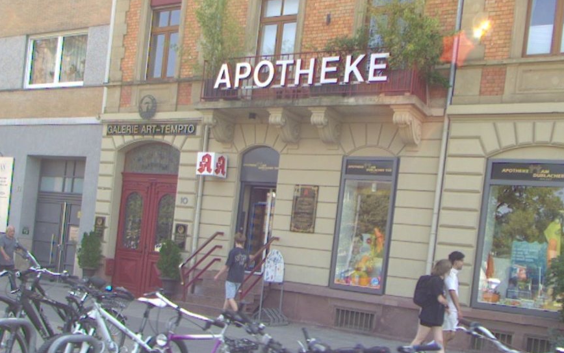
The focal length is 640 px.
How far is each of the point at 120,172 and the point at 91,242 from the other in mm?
1973

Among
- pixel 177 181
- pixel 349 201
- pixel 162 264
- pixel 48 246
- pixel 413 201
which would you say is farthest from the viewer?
pixel 48 246

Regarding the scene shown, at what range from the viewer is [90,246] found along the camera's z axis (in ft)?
54.5

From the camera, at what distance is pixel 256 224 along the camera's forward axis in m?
18.2

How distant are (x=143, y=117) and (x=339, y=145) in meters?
5.45

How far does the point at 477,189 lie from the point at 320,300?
3.94 meters

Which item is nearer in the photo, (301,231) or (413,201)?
(413,201)

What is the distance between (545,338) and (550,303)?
653mm

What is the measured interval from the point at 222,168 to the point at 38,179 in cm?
756

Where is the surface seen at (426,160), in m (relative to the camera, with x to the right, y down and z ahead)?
(2.89, -0.29, 13.08)

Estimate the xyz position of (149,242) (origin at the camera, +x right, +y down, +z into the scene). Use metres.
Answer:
(-3.46, 1.64, 16.60)

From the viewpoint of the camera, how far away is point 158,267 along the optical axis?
15265 mm

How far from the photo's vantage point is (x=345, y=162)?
13876 mm

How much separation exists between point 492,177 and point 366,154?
2.71 m

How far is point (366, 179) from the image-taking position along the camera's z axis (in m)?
13.6

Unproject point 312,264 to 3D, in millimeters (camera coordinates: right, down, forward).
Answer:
(668, 1853, 13939)

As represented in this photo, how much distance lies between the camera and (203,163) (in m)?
15.1

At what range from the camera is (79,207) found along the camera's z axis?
18.7 metres

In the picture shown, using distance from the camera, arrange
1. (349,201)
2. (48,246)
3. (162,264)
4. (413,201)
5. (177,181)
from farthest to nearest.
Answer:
(48,246) → (177,181) → (162,264) → (349,201) → (413,201)

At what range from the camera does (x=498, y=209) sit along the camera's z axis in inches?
519

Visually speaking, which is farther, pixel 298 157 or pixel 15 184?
pixel 15 184

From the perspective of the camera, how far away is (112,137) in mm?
17333

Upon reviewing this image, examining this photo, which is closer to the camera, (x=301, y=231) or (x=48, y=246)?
(x=301, y=231)
